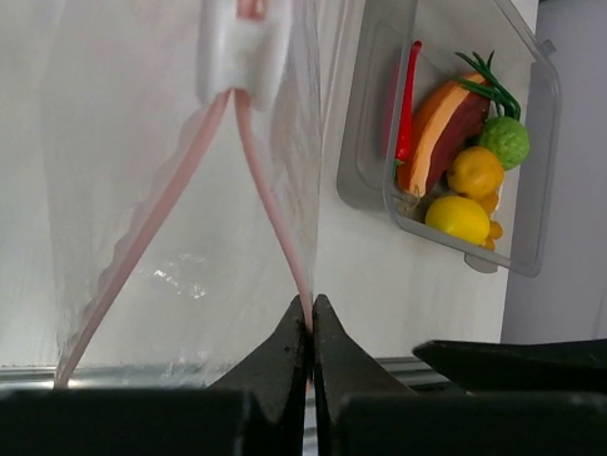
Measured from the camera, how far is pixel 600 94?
858 mm

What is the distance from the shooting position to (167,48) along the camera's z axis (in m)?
0.362

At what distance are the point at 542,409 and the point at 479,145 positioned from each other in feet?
2.275

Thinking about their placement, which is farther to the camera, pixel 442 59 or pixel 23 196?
pixel 442 59

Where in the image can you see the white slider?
(242, 45)

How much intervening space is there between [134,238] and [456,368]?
0.241 meters

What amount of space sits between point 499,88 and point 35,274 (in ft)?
2.066

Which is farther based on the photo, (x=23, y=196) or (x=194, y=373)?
(x=194, y=373)

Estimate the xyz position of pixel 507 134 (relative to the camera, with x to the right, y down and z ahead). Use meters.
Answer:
(0.278, -0.127, 0.663)

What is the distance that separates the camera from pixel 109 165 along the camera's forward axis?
1.100 feet

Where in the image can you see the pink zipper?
(274, 208)

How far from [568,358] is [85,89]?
1.026ft

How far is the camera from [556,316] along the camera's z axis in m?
0.838

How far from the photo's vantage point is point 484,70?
0.662 meters

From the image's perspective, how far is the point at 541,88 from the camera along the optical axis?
0.728 m

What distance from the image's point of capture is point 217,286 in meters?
0.402

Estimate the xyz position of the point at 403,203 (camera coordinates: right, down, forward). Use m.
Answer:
(0.120, -0.029, 0.583)

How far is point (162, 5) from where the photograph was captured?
35.6cm

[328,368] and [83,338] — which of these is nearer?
[328,368]
